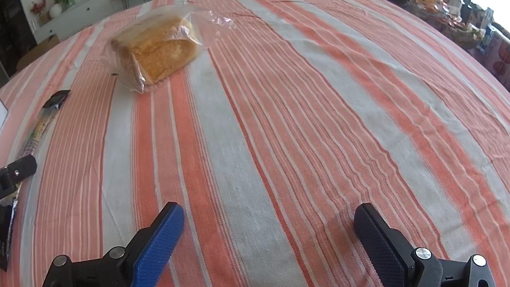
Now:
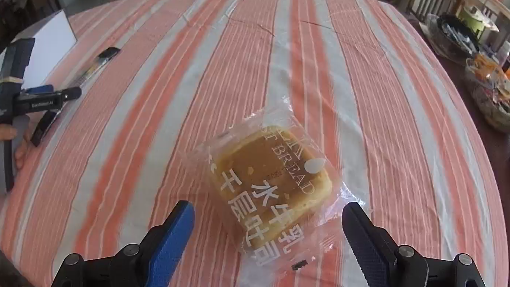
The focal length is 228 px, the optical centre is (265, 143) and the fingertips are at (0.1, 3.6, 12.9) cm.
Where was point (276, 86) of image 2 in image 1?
[312, 55]
